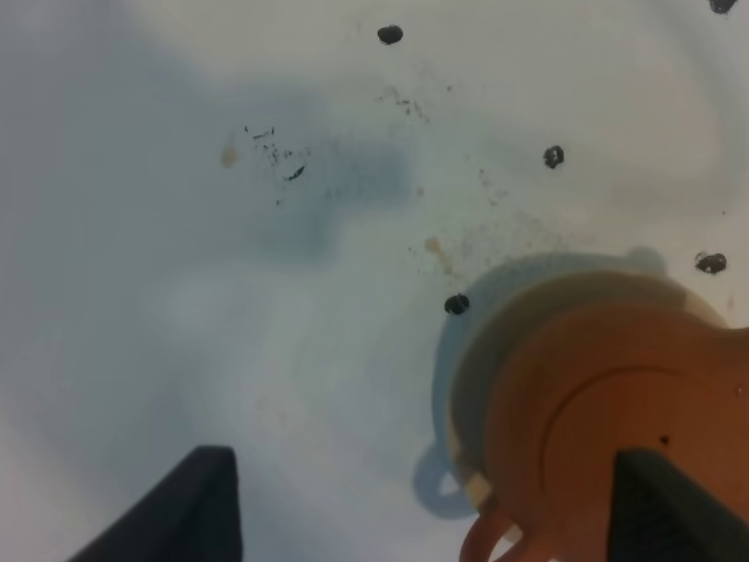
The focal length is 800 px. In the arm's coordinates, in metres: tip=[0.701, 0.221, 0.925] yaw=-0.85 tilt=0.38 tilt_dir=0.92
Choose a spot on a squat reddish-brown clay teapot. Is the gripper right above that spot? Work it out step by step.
Squat reddish-brown clay teapot: pixel (610, 377)
Spot straight below the gripper: (454, 349)
Offset right in the picture ≈ 0.045 m
Offset up in the picture ≈ -0.001 m
Picture right, in the arm's axes = (cos(yaw), sin(yaw)) = (cos(-0.85), sin(-0.85)) = (0.660, -0.751)
Picture up, in the arm's axes = (-sin(yaw), cos(yaw)) = (0.751, 0.660)
Move = offset right × picture right + offset up × picture up = 0.045 × (0.660, -0.751) + (-0.001) × (0.751, 0.660) = (0.029, -0.034) m
Goal = tip + move = (0.701, 0.221) + (0.029, -0.034) = (0.730, 0.187) m
Distance to move = √(0.029² + (-0.034)²) = 0.045 m
Lined up (within 0.02 m)? 0.045 ≥ 0.02, so no
